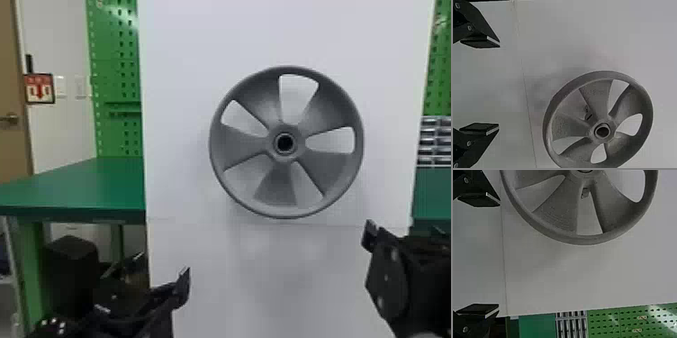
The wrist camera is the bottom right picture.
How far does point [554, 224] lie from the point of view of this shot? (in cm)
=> 27.2 cm
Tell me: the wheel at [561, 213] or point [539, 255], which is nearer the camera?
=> the wheel at [561, 213]
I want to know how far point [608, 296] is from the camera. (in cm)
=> 35.4 cm
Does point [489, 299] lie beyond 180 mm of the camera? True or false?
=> true
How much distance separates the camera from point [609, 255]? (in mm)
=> 359 mm
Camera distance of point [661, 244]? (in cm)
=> 35.6 cm
